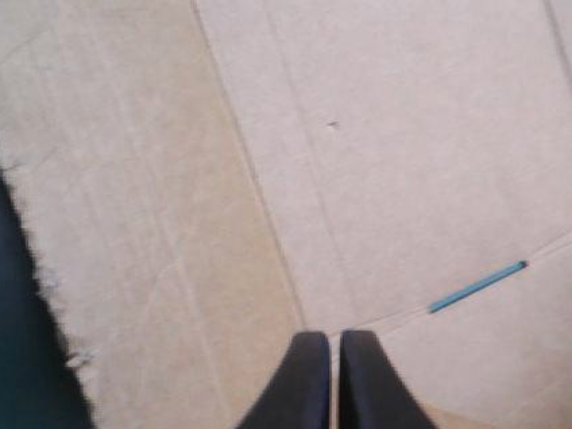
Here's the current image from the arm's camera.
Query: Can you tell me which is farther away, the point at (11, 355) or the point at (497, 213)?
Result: The point at (497, 213)
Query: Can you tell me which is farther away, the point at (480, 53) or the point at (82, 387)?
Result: The point at (480, 53)
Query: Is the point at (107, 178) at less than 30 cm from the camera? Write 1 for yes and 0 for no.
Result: 1
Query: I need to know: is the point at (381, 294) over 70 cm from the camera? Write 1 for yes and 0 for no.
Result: 0
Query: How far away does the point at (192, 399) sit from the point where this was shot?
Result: About 25.6 cm
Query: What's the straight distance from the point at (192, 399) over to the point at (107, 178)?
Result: About 8.9 cm
